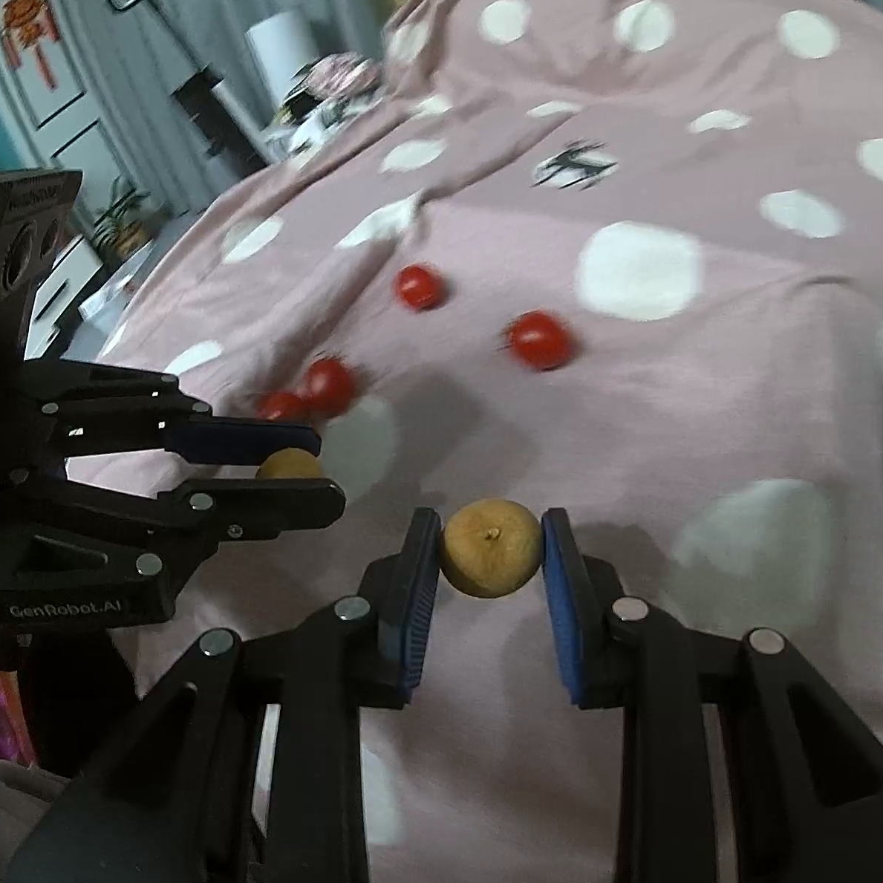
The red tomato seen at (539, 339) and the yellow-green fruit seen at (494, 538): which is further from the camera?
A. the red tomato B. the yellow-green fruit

A.

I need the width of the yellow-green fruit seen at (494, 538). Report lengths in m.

0.023 m

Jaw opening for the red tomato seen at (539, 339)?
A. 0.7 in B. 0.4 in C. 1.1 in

C.

